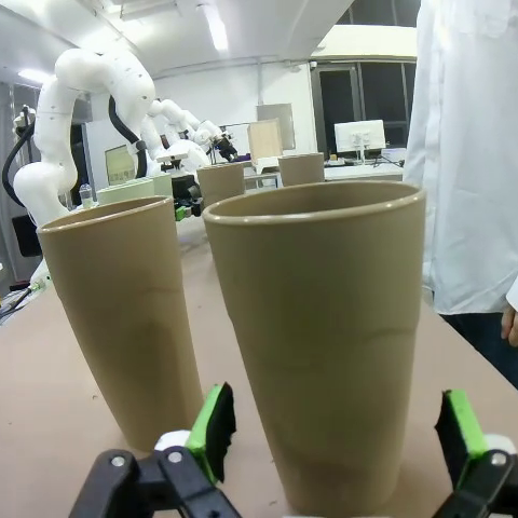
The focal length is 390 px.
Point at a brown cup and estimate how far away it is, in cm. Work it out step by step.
Pixel: (301, 169)
Endpoints: (281, 172), (322, 167)
Size in pixels = √((322 - 281)² + (172 - 167)²) = 41 px
Physical size ≈ 7.7 cm
Depth = focal length · physical size / size in pixels = 390 · 7.7 / 41 = 73.2 cm
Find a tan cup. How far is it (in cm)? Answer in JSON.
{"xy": [111, 256], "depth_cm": 18.1}
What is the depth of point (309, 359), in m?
0.134
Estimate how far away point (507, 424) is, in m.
0.223
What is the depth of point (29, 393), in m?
0.300
